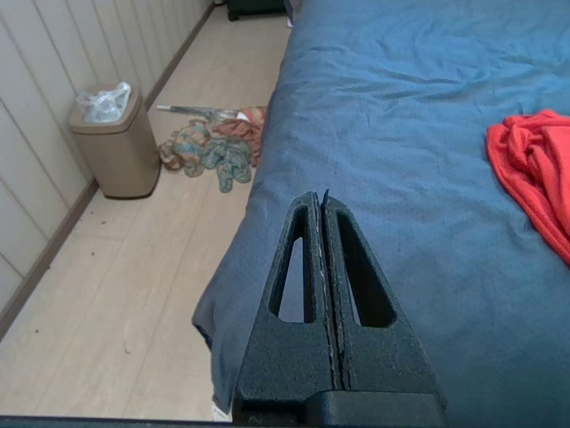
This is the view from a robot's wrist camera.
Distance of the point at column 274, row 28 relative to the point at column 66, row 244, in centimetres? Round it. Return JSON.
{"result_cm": 135}

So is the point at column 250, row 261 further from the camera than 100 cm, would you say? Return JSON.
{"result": false}

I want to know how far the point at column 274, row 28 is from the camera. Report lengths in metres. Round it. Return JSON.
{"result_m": 1.83}

